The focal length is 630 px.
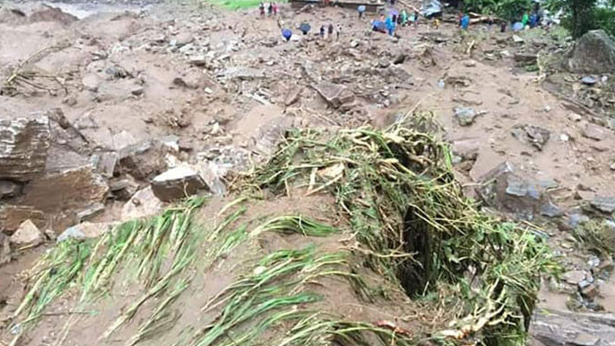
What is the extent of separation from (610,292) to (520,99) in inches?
216

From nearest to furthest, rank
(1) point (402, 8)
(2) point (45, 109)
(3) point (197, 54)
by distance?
(2) point (45, 109) < (3) point (197, 54) < (1) point (402, 8)

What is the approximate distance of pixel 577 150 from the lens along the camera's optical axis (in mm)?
9708

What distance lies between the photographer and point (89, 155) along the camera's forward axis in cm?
746

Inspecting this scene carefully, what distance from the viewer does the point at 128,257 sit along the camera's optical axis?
97.5 inches

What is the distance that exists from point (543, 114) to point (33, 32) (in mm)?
12505

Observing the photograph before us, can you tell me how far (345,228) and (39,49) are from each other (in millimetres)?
13620

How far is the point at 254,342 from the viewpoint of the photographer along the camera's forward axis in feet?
6.24

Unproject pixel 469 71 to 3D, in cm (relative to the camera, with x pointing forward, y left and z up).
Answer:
(1271, -327, 206)

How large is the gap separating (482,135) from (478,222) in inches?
297

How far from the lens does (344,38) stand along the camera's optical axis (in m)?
15.4

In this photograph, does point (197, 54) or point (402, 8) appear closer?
point (197, 54)

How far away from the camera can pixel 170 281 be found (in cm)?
225

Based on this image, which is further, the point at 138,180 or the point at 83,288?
the point at 138,180

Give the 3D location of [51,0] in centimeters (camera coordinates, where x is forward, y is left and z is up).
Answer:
(3340, 1388, 935)

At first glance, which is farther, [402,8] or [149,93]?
[402,8]

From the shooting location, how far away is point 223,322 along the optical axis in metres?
1.96

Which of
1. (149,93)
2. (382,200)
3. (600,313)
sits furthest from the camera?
(149,93)

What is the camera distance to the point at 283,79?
505 inches

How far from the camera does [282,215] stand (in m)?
2.48

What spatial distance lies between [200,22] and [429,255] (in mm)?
16393

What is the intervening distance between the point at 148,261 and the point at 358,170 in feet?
3.14

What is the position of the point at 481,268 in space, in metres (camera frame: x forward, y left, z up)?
(2.80, -0.77, -0.42)
